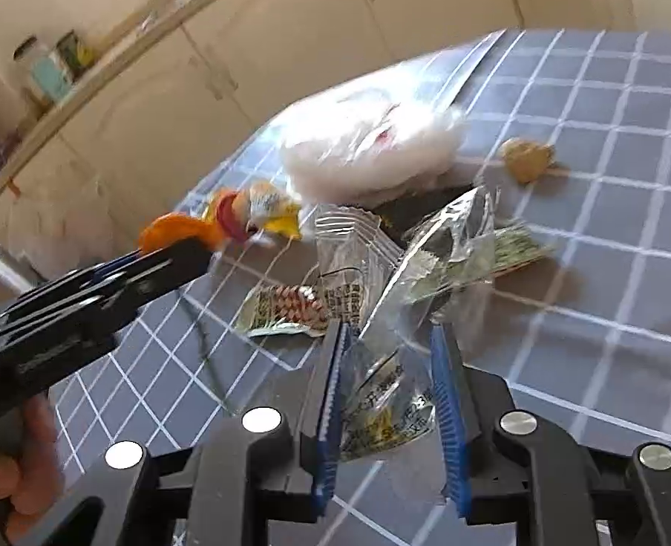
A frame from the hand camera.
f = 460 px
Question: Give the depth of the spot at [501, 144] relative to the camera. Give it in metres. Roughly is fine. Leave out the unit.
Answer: 0.25

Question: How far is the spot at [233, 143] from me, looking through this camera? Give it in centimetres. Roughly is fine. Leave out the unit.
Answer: 120

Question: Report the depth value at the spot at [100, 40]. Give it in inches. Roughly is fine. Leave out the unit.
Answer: 53

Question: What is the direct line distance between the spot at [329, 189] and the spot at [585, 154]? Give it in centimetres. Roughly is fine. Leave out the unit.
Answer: 14

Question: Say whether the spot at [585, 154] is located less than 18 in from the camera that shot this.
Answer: yes

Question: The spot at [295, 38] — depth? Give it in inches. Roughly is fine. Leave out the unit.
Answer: 42

